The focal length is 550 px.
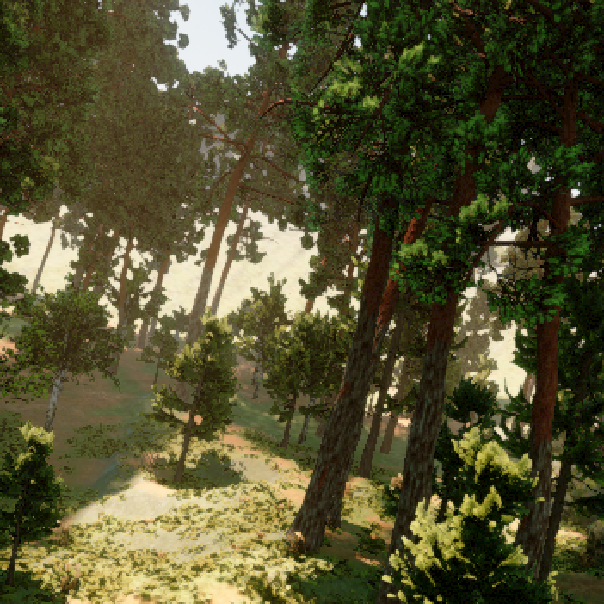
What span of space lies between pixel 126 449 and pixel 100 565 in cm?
1664

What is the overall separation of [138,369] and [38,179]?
29.7 metres

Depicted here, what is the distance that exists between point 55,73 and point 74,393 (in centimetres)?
2240

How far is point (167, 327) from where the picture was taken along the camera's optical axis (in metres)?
46.2

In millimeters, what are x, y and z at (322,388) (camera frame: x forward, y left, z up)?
(34233, -1211, -5554)

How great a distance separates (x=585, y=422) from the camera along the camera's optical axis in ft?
59.4

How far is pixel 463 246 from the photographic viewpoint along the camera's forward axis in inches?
400

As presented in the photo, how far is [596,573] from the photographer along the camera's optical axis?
65.2ft

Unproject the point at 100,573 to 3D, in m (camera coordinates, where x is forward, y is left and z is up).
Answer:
(13.88, 5.39, -7.29)

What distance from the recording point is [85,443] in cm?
3197

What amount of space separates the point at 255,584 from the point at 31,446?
696cm

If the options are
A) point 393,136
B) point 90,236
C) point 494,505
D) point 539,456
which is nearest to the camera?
point 494,505

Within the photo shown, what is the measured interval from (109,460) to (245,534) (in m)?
15.1

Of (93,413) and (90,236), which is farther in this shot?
(90,236)

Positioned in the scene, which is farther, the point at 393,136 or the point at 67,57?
the point at 67,57

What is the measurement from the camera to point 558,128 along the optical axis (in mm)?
13669

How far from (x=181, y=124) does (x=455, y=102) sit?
39001 millimetres

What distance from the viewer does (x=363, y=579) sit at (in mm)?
15300

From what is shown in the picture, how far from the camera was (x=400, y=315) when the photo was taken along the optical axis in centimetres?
3374

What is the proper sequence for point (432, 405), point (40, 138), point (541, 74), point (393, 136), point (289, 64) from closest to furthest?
point (432, 405), point (393, 136), point (541, 74), point (40, 138), point (289, 64)

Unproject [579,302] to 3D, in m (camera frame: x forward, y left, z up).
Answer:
(18.27, -8.90, -0.11)

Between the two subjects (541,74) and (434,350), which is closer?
(434,350)

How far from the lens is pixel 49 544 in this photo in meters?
19.7
